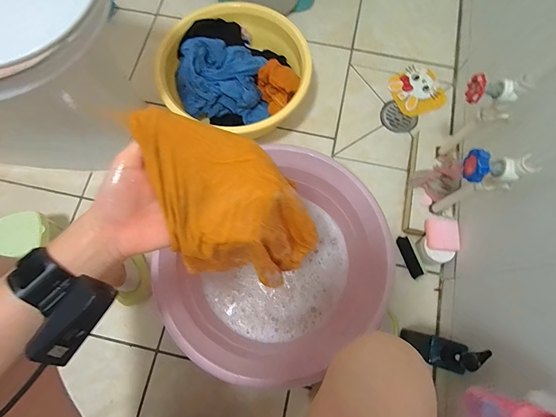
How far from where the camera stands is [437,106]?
2.971 feet

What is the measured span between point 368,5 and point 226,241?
41.21 inches

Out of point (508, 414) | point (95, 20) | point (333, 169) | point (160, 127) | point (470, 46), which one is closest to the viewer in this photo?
point (160, 127)

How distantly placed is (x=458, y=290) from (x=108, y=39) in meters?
1.18

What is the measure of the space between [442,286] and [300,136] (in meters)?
0.52

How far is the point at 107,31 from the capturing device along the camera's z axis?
969 mm

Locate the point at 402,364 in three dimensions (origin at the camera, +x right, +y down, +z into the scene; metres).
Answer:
(0.101, 0.126, 0.256)

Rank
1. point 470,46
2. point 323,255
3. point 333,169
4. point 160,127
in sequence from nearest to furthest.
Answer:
point 160,127
point 333,169
point 323,255
point 470,46

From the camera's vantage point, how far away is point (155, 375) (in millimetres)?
709

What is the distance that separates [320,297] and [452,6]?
100.1 cm

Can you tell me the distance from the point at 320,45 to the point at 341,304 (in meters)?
0.74

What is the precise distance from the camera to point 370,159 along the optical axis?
33.62 inches

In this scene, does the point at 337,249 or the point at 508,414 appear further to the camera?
the point at 337,249

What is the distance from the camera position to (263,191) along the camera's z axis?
12.42 inches

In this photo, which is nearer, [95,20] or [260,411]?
[95,20]

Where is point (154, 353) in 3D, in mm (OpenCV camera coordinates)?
(-281, 330, 722)

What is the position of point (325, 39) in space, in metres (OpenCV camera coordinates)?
(0.145, -0.513, 0.966)

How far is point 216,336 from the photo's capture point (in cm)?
61.1

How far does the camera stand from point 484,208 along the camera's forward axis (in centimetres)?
65.7

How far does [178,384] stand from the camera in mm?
699

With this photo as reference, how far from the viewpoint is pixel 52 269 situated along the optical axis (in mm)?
261

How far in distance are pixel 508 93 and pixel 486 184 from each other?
15.7 cm

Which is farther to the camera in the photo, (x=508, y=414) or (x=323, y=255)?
(x=323, y=255)
